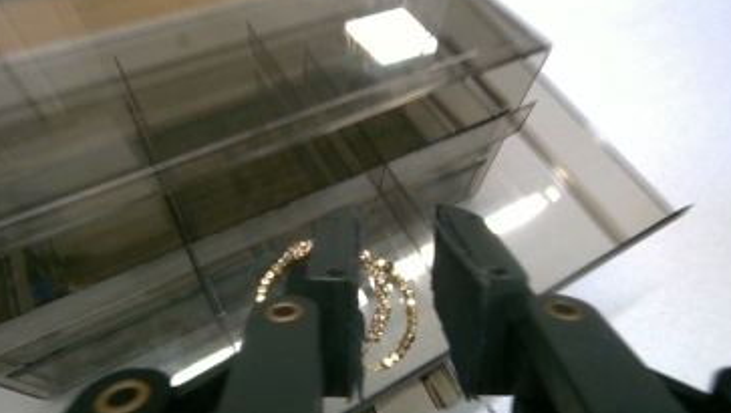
Query: Camera-to-point 713,103 range?
Result: 32.9 centimetres
Query: Looking at this photo, what's the depth of point 532,11?
Result: 37.4 centimetres
Query: What depth would a depth sensor at the camera report for point 617,190?
Result: 27.6 centimetres
Query: whats closer to the camera point 341,107 or point 659,367
Result: point 341,107
